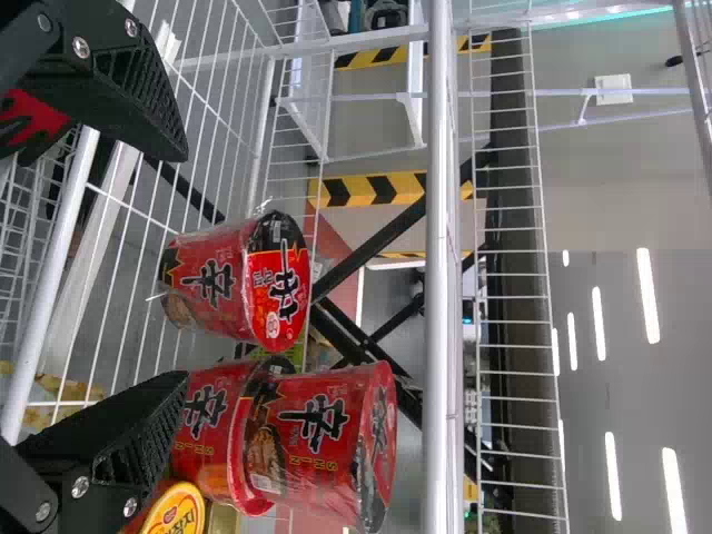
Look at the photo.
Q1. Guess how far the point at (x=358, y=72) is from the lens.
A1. about 6.4 feet

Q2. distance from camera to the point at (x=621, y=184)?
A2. about 4.9 feet

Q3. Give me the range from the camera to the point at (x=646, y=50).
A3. about 5.2 feet

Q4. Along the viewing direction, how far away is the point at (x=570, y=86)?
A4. about 5.3 feet

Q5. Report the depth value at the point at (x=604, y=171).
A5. about 4.8 feet

